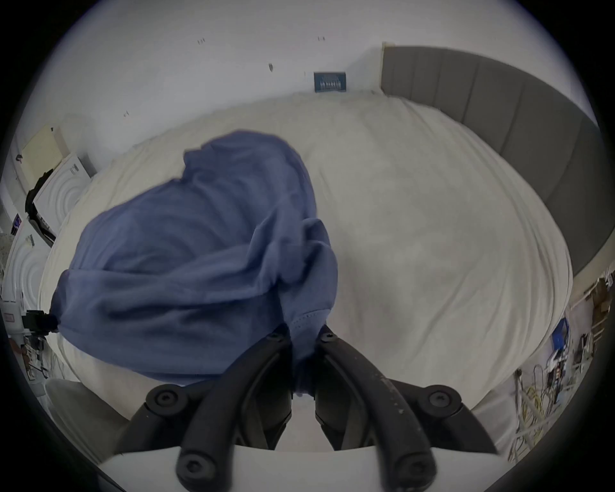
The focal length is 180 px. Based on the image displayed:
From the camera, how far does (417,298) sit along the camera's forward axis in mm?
139

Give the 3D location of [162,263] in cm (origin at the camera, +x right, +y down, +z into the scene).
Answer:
(-17.3, 2.1, 17.3)

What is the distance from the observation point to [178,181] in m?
0.259

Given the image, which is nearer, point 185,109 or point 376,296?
point 376,296

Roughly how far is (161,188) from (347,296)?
355 mm

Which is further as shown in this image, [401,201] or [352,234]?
[401,201]

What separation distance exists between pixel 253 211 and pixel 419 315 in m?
0.197

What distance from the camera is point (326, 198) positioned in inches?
8.49

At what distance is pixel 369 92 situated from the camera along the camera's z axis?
695 mm

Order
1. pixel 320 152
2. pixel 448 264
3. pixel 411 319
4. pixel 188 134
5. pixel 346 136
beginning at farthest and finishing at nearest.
pixel 188 134 → pixel 346 136 → pixel 320 152 → pixel 448 264 → pixel 411 319

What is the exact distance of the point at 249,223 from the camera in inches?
7.56

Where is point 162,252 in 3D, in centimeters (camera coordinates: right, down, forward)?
(-18.0, 0.8, 18.0)

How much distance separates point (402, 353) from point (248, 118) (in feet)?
2.026

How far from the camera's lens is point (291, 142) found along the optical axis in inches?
11.98

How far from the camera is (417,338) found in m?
0.121

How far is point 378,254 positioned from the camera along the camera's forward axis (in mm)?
167

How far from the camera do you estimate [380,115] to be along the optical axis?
0.379 meters

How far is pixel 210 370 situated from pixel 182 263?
11.8 centimetres

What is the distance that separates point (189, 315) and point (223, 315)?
3.7cm

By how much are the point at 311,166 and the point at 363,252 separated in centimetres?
15.7

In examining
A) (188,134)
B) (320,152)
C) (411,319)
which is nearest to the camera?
(411,319)

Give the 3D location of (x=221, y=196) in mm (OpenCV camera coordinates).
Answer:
(-112, -65, 216)

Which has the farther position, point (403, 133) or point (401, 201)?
point (403, 133)
